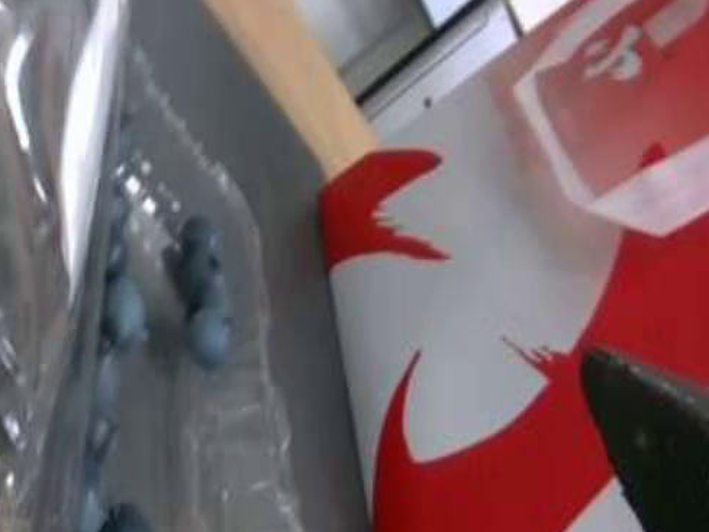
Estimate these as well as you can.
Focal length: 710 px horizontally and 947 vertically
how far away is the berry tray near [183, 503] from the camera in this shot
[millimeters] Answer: About 238 mm.
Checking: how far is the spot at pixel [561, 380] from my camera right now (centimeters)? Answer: 37.1 cm from the camera.
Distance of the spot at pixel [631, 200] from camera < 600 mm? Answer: yes
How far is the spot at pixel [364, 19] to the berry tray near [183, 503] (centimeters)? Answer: ~346.9 cm
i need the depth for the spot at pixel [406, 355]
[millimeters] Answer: Estimated at 429 mm.
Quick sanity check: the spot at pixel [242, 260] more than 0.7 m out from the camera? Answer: no
